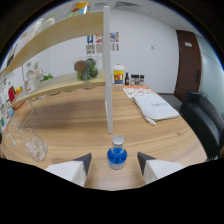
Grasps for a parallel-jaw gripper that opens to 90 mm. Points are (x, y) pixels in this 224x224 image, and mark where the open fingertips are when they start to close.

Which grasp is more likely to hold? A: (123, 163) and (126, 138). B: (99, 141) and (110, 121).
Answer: A

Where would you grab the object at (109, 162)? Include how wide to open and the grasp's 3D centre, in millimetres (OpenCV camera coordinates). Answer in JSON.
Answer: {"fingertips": [[102, 150], [132, 151]], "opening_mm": 52, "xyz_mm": [9, 67, 142]}

